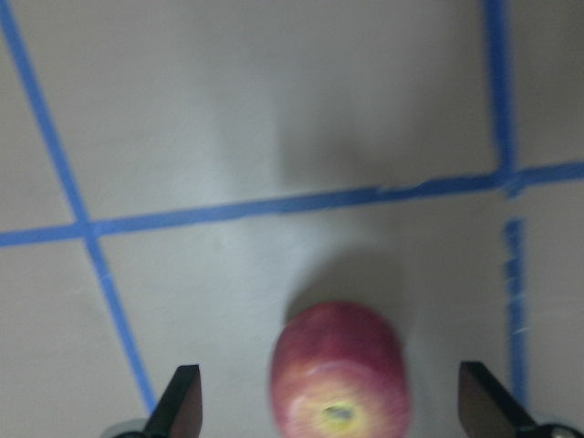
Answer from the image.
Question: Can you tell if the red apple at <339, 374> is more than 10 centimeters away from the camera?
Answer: Yep.

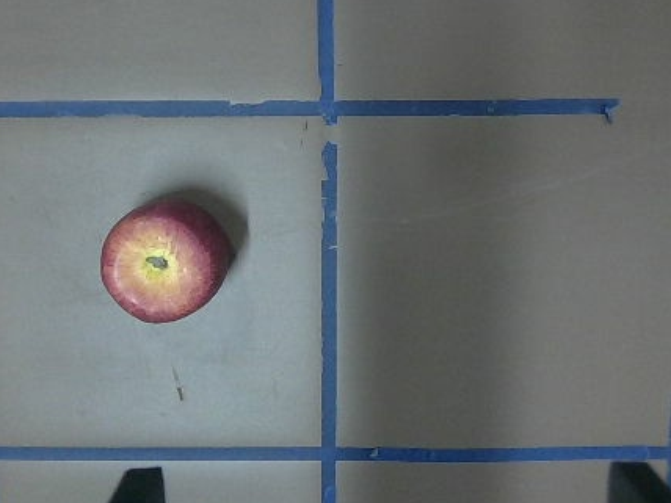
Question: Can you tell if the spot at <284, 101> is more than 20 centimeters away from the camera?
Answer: Yep.

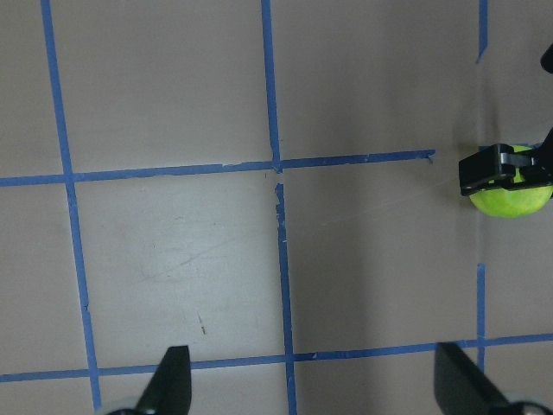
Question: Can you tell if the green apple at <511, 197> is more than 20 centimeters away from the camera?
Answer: Yep.

